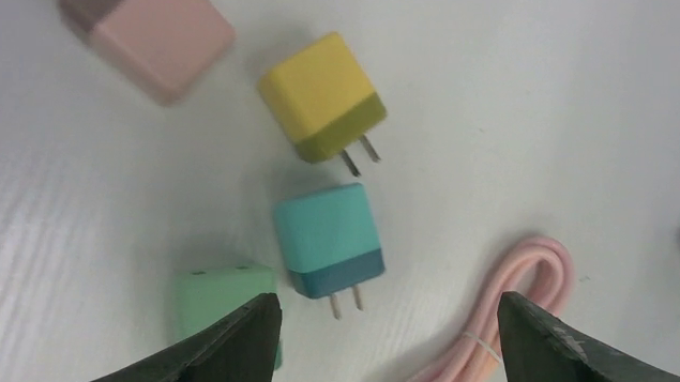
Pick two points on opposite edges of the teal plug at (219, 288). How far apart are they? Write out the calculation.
Real size ≈ 3.8 cm
Edge pixels: (177, 310), (264, 266)
Size in pixels = √((264 − 177)² + (310 − 266)²) = 97 px
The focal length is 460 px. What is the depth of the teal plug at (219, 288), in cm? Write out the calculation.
Depth = focal length × real size / size in pixels = 460 × 3.8 / 97 = 18.0 cm
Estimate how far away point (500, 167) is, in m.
0.287
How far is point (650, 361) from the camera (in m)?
0.386
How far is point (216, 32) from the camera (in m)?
0.180
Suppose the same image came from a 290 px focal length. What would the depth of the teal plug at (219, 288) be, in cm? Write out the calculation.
Depth = focal length × real size / size in pixels = 290 × 3.8 / 97 = 11.4 cm
